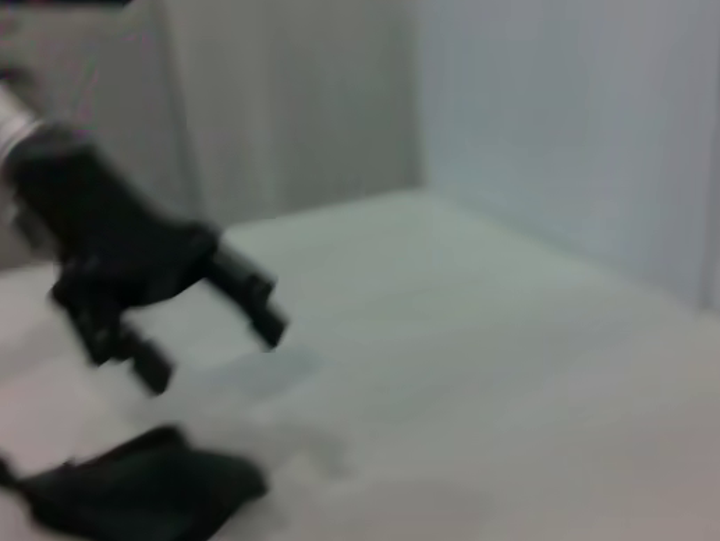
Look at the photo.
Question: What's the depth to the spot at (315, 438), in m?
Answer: 0.493 metres.

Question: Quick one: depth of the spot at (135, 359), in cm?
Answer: 40.1 centimetres.

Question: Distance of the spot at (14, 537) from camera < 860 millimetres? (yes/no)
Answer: Yes.

